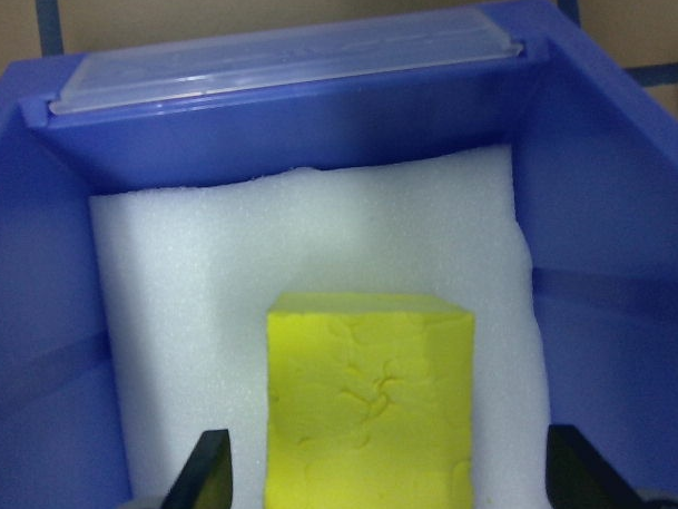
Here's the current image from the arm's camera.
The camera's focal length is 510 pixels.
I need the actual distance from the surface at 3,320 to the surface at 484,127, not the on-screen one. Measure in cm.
About 17.4 cm
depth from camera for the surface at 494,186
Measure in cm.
About 20.8 cm
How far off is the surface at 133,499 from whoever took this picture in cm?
About 19.6 cm
